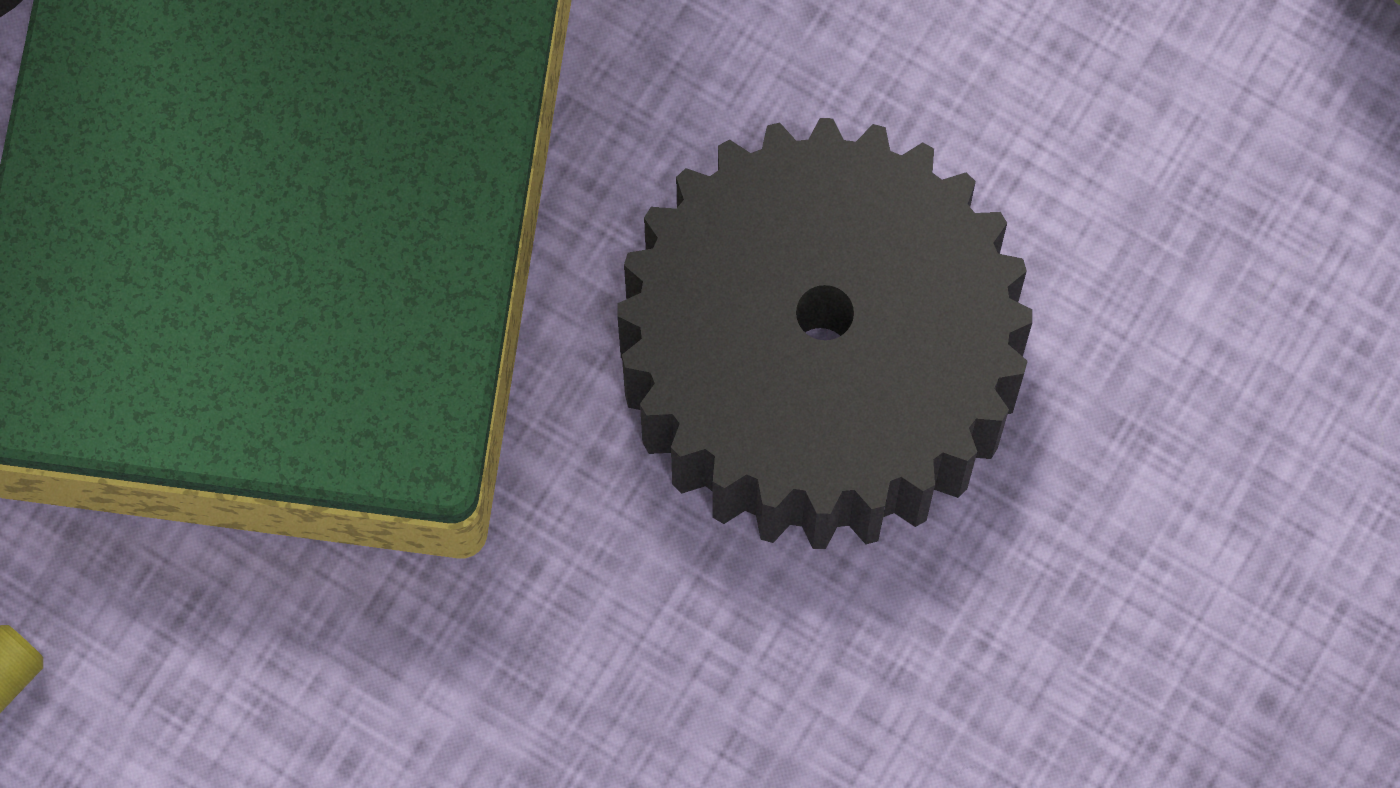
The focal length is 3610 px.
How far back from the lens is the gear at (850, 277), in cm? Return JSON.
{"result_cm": 46.9}
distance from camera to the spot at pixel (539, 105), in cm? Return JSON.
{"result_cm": 47.1}
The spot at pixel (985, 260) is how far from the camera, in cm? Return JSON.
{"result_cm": 47.0}
